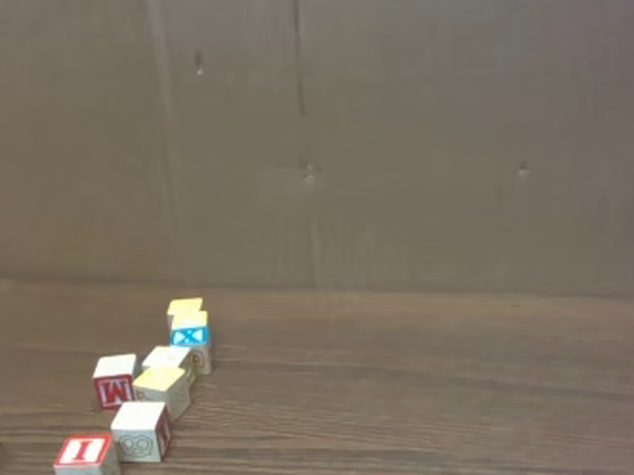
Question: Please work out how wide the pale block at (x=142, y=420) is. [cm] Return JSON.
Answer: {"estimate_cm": 3.9}

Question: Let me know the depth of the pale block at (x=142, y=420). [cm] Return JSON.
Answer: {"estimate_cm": 40.7}

